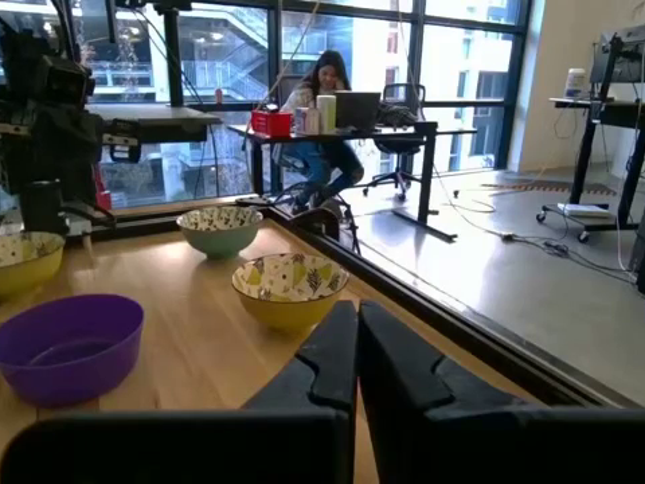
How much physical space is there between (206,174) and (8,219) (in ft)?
9.164

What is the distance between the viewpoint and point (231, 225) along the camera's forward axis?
2.237 feet

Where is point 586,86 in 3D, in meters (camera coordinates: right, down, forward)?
(2.111, -1.241, 3.507)

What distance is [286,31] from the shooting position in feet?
11.708

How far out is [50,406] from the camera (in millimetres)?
338

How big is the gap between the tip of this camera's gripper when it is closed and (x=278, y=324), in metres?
0.324

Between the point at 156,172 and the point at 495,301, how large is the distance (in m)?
2.486

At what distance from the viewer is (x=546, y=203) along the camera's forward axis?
4.054 m

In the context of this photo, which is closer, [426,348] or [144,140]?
[426,348]

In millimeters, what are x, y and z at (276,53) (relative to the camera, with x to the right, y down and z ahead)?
(-375, -1521, 3531)

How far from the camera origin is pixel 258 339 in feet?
1.439

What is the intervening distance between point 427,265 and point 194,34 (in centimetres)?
239.5

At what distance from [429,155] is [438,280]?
1.113m

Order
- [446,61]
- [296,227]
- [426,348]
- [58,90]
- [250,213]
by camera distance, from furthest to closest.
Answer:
[446,61] → [296,227] → [250,213] → [58,90] → [426,348]

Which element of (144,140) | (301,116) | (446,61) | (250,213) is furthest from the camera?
(446,61)

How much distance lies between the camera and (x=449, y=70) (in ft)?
14.643

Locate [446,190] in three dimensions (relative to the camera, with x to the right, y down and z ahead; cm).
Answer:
(124.6, -51.7, 441.2)

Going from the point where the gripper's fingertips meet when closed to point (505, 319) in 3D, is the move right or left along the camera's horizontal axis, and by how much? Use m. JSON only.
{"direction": "right", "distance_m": 0.882}

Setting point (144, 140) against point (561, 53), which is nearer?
point (144, 140)

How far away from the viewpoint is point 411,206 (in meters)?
3.891

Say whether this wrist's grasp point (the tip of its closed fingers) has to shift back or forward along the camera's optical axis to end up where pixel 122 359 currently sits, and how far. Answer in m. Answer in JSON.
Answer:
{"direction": "forward", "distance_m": 0.246}

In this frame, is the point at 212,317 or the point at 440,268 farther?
the point at 440,268

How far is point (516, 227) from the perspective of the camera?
3405 mm

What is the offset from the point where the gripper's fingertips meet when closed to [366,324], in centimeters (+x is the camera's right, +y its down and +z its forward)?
(-0.1, -0.3, -2.1)

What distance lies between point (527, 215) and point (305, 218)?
3457 mm

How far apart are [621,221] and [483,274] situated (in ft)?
4.338

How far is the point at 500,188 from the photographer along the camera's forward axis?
14.805 ft
